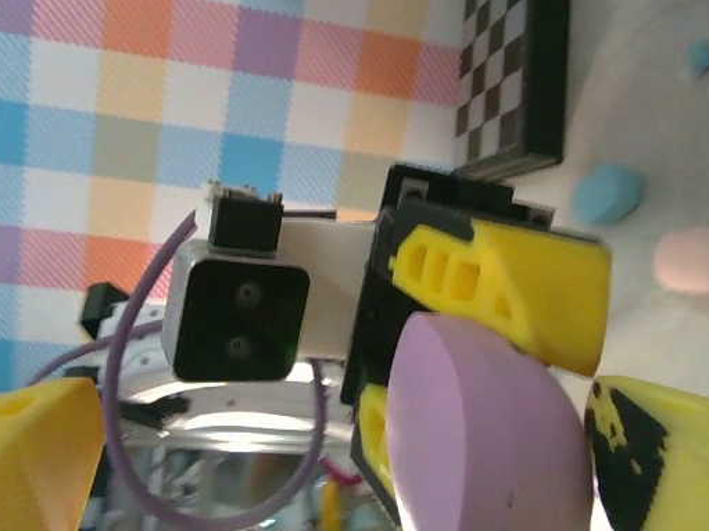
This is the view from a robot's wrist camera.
Question: Gust hitting the blue case at pixel <608, 194> on its centre-facing side: would it move left or right in the photo?
Answer: Right

Question: If the blue case at pixel <608, 194> slid sideways at a constant speed, which way, right or left, would get it out of the photo later?
Answer: Left

